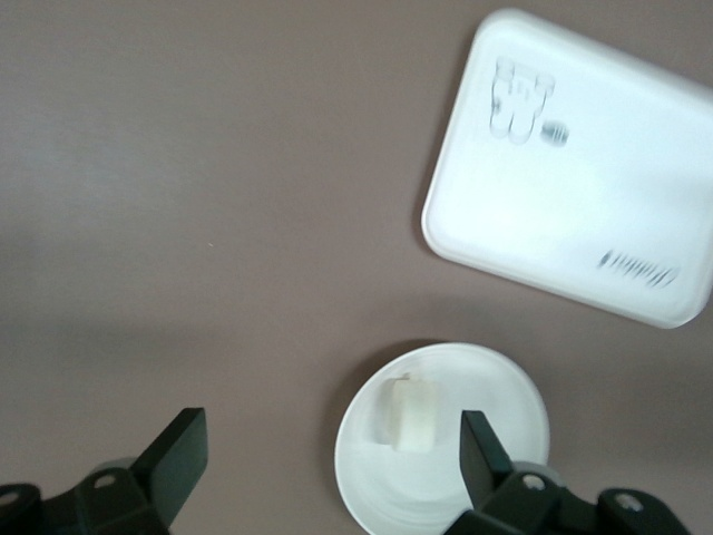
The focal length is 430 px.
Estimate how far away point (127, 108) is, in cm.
34.3
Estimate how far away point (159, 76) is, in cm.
34.5
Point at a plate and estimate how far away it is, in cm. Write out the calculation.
Position in the image: (397, 493)
Endpoints: (342, 497), (525, 374)
Apparent size = sqrt((525 - 342)**2 + (497 - 374)**2) = 220 px
Actual size ~ 20.1 cm
Distance from the camera = focal length * actual size / apparent size = 430 * 20.1 / 220 = 39.3 cm
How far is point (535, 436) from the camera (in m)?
0.415
